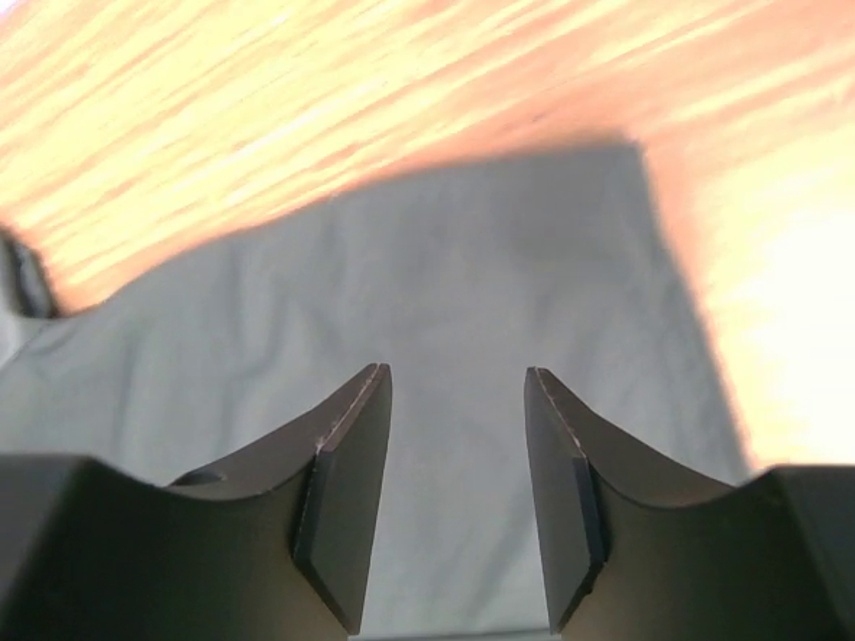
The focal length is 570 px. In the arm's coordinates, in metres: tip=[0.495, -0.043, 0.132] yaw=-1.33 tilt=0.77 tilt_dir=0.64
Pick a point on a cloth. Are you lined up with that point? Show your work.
Cloth: at (465, 274)
Spot straight below the gripper: (548, 306)
Error right in the image ≈ -0.039 m
Error up in the image ≈ 0.012 m
Image right, in the arm's axes = (cos(yaw), sin(yaw)) = (cos(-1.33), sin(-1.33)) = (0.238, -0.971)
Image up, in the arm's axes = (-sin(yaw), cos(yaw)) = (0.971, 0.238)
Move = error right × image right + error up × image up = -0.039 × (0.238, -0.971) + 0.012 × (0.971, 0.238) = (0.002, 0.041) m
Target = tip + move = (0.495, -0.043) + (0.002, 0.041) = (0.497, -0.002) m
Distance to move = √(0.002² + 0.041²) = 0.041 m
Lined up (within 0.02 m)? 0.041 ≥ 0.02, so no
